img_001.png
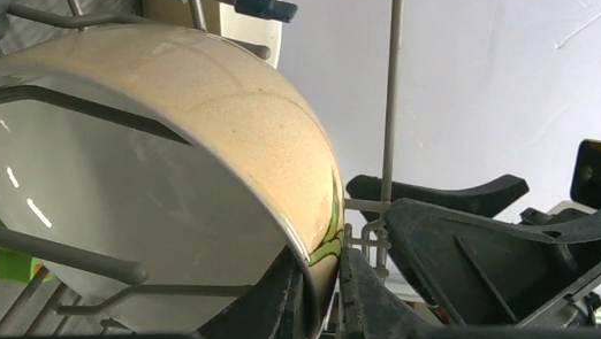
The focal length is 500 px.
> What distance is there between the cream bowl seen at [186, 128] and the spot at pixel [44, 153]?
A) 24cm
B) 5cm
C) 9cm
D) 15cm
C)
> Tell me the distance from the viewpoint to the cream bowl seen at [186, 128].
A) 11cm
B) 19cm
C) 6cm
A)
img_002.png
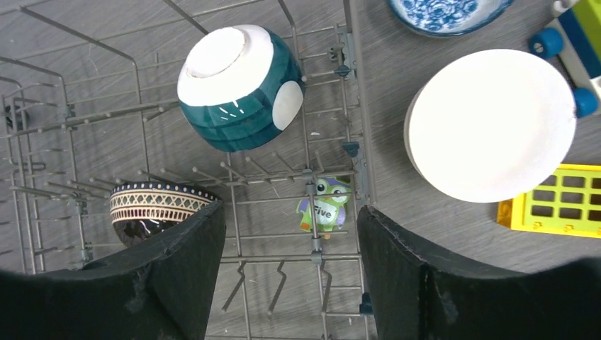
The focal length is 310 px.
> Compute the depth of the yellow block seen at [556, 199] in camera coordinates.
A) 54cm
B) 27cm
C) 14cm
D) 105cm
B)
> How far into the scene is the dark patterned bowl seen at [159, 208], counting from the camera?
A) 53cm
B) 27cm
B)
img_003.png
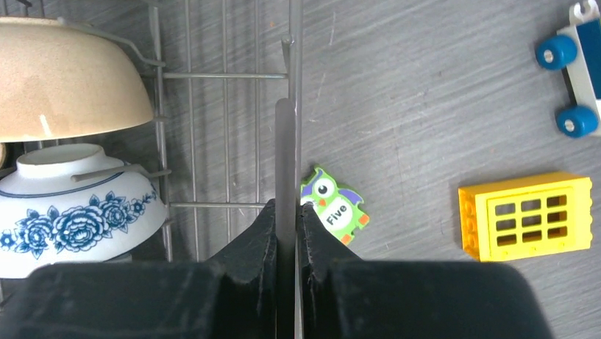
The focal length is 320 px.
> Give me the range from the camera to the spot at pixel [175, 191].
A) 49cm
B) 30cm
B)
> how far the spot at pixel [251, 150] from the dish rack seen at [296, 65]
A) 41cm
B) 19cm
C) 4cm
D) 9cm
D)
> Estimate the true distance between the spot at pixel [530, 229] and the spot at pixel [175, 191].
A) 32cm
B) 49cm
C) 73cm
A)
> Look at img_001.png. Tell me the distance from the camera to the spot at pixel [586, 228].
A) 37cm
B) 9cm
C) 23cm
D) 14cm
C)
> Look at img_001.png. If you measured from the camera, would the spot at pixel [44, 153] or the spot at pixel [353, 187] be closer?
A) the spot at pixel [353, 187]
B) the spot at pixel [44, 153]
B)
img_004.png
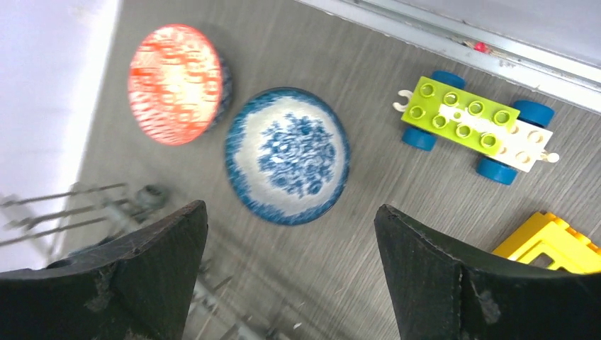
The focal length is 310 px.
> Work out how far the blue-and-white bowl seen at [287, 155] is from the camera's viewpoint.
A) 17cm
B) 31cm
B)
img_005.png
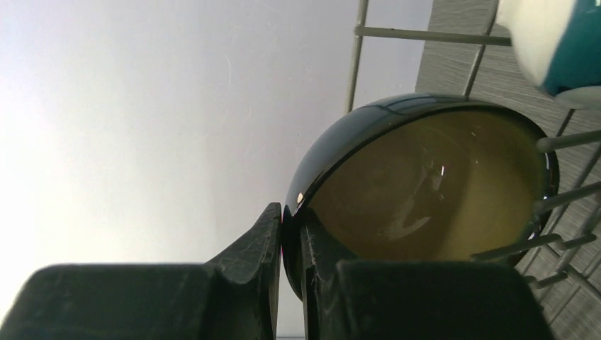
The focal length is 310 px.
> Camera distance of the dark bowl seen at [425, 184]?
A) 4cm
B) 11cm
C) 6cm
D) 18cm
D)
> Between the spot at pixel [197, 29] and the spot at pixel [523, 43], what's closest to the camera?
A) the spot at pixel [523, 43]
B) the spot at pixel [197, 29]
A)
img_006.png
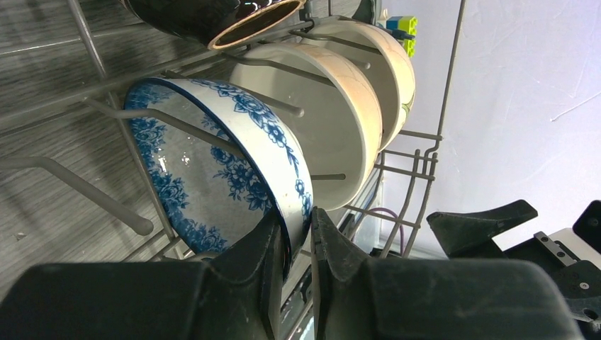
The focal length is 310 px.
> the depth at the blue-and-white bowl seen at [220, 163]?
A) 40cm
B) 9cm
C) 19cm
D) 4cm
C)
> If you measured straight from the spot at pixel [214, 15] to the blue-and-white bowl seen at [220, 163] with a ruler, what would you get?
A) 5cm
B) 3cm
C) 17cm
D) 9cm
D)
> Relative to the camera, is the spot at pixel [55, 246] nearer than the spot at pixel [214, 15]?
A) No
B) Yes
A)
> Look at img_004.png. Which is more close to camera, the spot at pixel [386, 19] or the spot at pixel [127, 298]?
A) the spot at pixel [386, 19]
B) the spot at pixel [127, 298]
B)
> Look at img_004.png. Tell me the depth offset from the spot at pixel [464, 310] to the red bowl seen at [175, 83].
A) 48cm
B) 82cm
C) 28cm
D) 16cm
C)
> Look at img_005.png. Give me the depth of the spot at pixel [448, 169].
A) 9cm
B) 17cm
B)
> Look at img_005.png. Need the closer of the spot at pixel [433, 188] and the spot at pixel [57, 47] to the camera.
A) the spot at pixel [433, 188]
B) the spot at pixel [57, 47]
A)
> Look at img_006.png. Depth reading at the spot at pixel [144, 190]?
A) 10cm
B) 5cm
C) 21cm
C)
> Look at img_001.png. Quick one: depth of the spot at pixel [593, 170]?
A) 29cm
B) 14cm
A)
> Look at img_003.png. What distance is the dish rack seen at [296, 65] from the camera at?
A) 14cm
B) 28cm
B)
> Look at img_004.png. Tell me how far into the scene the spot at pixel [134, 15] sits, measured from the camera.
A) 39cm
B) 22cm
A)
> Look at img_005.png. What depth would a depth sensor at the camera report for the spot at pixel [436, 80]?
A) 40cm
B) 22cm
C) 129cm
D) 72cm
A)
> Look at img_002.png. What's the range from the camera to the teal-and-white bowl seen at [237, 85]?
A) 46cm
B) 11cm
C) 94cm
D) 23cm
D)
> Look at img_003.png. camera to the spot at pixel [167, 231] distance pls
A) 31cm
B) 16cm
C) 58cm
A)
